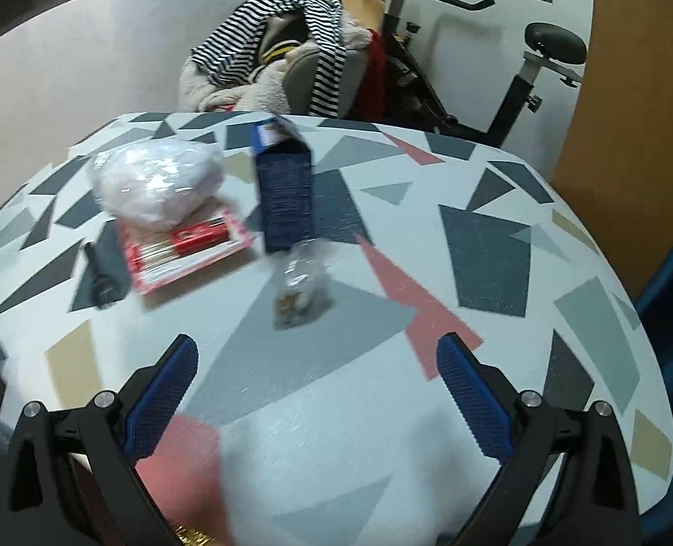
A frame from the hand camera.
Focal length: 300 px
For the log: distance between the black plastic fork near x=99, y=275 and the white plastic bag near x=158, y=184?
A. 2.1 inches
B. 3.9 inches
C. 7.3 inches
B.
How far is the blue carton near x=284, y=191 from where the picture was taken?
A. 11.6 inches
B. 7.9 inches
C. 25.4 inches
D. 17.2 inches
B.
Checking: how far is the black plastic fork near x=99, y=275 from my camera right now?
A. 15.5 inches
B. 7.8 inches
B.
Okay, the surface at x=81, y=357 versus the white plastic bag near x=158, y=184: which one's closer to the camera?
A. the surface at x=81, y=357
B. the white plastic bag near x=158, y=184
A.
What is the distance between the camera and the surface at x=464, y=474?
A. 4.9 inches
B. 2.6 inches
C. 9.2 inches
A.
Which of the surface at x=345, y=289 or the surface at x=434, y=168 is the shorter distance from the camera?
A. the surface at x=434, y=168
B. the surface at x=345, y=289
B.
How far does the surface at x=431, y=311 sit from the surface at x=464, y=474?
A. 4.5 inches
B. 8.0 inches
A.
